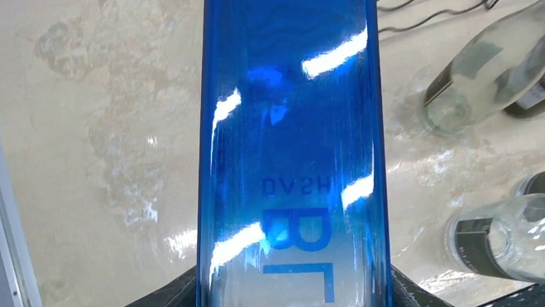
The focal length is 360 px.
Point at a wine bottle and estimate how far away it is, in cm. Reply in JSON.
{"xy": [503, 60], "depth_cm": 33.1}
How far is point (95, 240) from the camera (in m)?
0.45
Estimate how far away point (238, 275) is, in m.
0.10
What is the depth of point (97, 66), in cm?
47.4
